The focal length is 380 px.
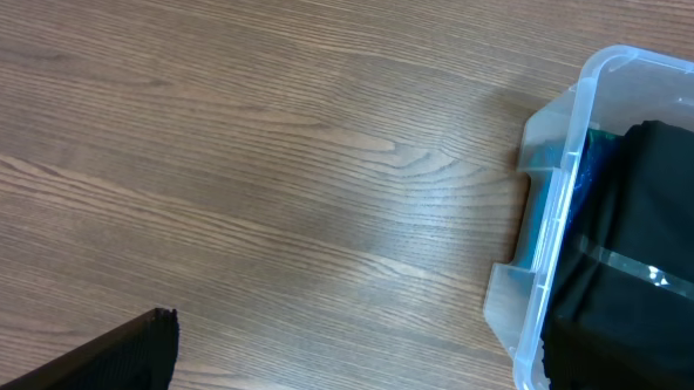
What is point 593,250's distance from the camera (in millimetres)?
331

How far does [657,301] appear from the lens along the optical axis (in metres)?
0.325

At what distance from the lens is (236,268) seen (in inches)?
16.40

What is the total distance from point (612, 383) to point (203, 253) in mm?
407

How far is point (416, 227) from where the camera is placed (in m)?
0.411

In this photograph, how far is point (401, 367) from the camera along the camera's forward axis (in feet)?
1.339

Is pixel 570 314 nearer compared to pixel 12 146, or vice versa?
pixel 570 314

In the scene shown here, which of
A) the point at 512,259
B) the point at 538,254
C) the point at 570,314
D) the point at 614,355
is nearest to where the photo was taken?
the point at 614,355

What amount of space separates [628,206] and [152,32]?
50.8 centimetres

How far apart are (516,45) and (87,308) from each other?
55.3 centimetres

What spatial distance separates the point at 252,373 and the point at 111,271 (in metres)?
0.190

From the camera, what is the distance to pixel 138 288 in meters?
0.420

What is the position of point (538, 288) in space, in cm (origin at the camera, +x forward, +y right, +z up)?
(27.4, 14.1, -6.9)

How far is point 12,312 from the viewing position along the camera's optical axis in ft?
1.391

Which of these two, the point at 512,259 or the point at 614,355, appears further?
the point at 512,259

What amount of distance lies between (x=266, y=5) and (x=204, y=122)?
147 mm

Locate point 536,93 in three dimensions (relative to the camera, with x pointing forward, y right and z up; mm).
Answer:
(411, 209, 112)

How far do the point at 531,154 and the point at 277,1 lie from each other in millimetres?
317

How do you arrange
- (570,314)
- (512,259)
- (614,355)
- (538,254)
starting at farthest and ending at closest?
(512,259), (570,314), (538,254), (614,355)

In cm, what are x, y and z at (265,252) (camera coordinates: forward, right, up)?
(41.6, -8.8, -6.2)

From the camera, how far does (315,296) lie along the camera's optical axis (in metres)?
0.413

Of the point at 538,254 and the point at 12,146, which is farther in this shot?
the point at 12,146

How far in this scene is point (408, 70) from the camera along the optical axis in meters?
0.416
